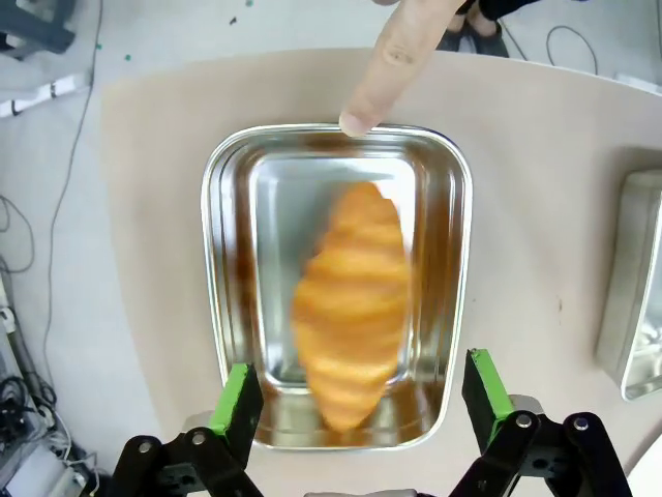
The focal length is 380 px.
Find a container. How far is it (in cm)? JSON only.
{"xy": [274, 178], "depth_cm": 22.1}
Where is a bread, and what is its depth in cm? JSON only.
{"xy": [353, 289], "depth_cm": 17.4}
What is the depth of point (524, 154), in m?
0.218
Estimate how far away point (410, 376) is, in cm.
24.7
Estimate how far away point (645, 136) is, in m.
0.210
